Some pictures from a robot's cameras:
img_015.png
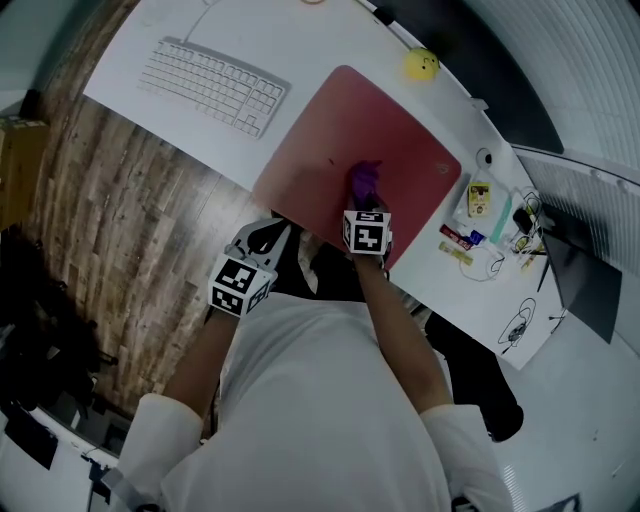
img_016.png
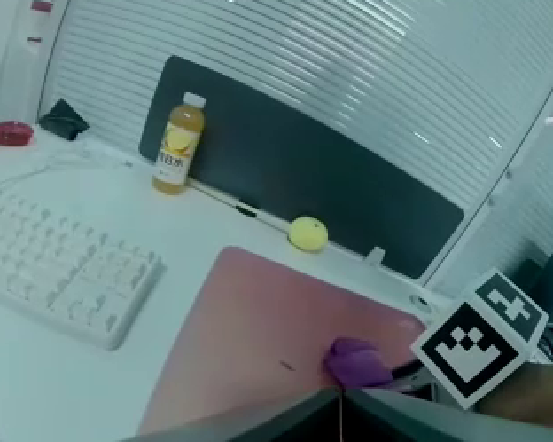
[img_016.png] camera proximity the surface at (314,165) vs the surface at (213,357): The surface at (213,357).
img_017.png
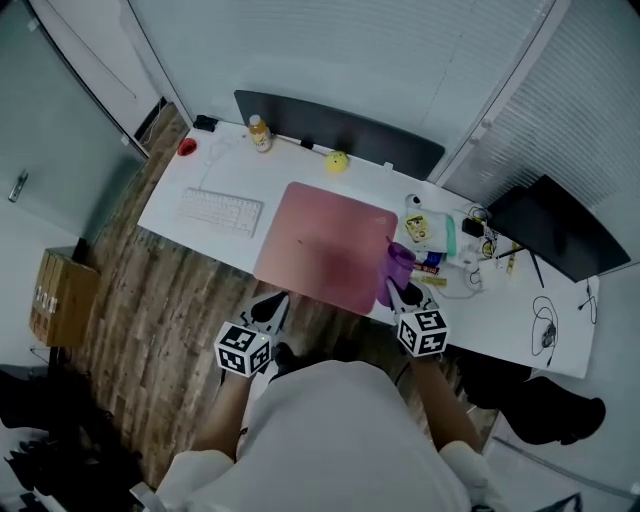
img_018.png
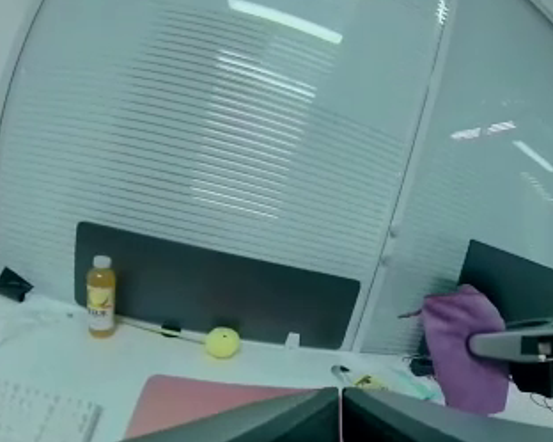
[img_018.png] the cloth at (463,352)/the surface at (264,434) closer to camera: The surface at (264,434).
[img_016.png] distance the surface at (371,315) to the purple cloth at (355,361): 0.20 meters.
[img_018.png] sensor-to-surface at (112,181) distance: 0.69 meters.
